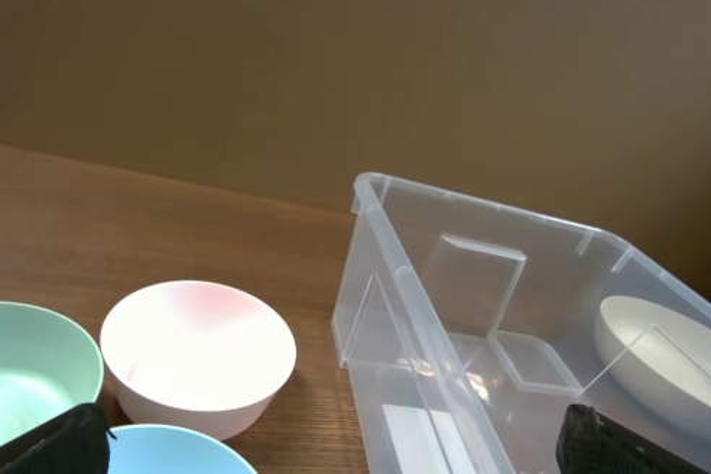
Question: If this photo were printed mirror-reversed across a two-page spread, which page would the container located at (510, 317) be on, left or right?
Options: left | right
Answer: left

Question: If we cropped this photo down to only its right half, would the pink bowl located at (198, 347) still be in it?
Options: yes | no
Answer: no

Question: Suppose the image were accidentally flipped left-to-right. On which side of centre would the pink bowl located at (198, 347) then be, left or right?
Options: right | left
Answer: right

